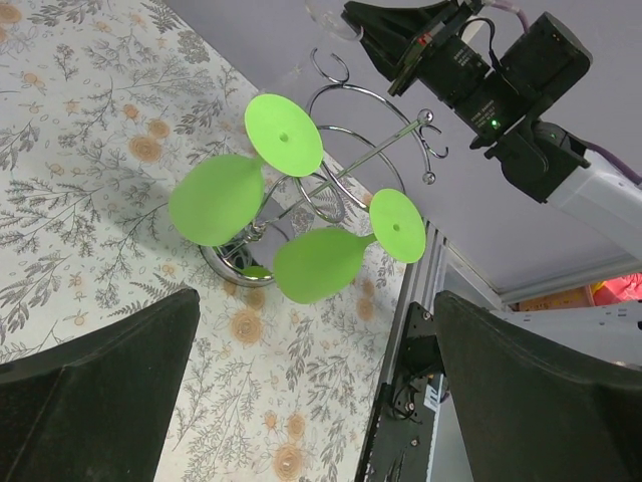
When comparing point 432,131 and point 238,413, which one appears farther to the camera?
point 432,131

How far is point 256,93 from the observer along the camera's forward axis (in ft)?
2.190

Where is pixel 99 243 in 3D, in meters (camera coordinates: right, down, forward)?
(-0.249, -0.003, 0.432)

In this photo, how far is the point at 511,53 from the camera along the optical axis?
372 millimetres

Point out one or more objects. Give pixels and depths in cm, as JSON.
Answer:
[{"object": "rack", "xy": [229, 271], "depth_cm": 50.5}]

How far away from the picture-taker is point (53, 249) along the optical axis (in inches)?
15.81

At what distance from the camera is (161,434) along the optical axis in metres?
0.116

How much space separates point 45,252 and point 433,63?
446 millimetres

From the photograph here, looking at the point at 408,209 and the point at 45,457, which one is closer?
the point at 45,457

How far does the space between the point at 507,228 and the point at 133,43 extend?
0.744m

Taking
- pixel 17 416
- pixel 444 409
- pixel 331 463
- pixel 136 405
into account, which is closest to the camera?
pixel 17 416

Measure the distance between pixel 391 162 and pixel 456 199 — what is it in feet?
0.509

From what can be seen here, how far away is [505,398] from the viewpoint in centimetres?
9.2

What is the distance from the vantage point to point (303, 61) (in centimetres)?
67.9

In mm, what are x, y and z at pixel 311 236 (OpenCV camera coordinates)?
(-13, -11, 438)

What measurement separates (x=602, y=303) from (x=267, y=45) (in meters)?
0.859

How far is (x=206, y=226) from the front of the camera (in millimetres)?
392

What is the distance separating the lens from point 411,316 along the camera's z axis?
2.292 feet
